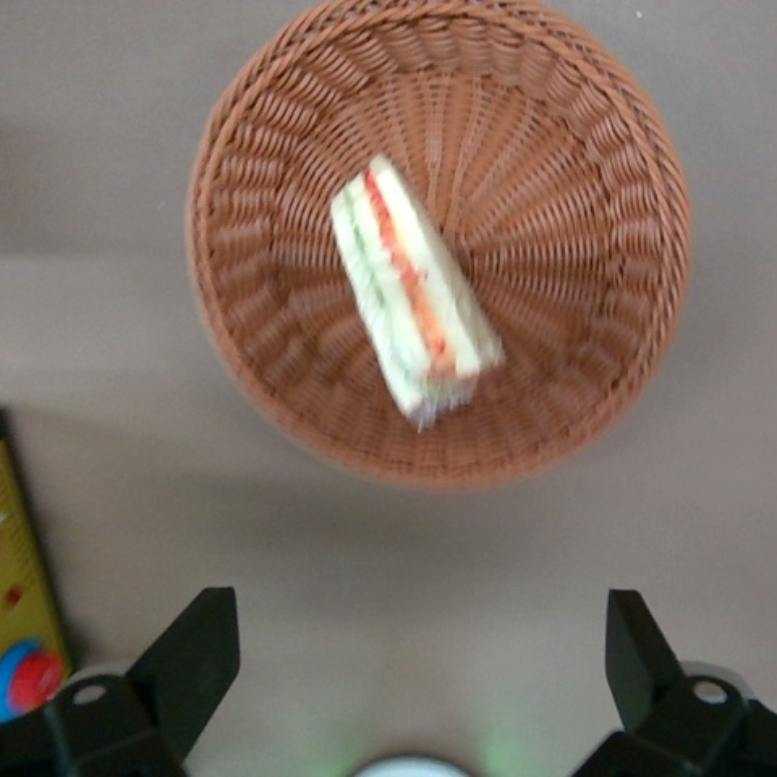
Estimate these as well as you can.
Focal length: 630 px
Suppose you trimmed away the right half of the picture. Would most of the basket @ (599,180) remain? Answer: no
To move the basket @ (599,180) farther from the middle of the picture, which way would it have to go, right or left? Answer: right
